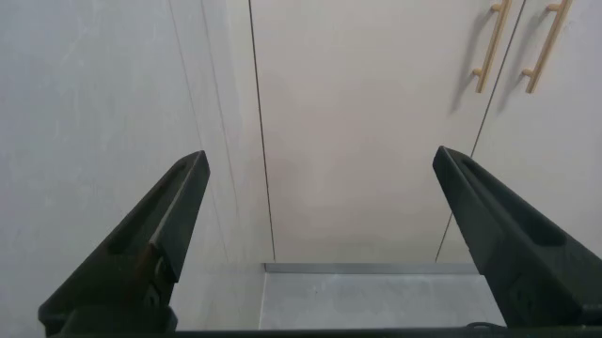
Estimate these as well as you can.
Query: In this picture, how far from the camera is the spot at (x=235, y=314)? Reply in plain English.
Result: The camera is 533 mm from the spot at (x=235, y=314).
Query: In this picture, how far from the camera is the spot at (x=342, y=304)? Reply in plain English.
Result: The camera is 780 mm from the spot at (x=342, y=304).
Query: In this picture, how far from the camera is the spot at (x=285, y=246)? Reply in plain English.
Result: The camera is 743 mm from the spot at (x=285, y=246).
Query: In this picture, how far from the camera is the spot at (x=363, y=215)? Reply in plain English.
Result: The camera is 694 mm from the spot at (x=363, y=215).
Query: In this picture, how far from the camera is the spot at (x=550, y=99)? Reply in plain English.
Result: The camera is 548 mm from the spot at (x=550, y=99).
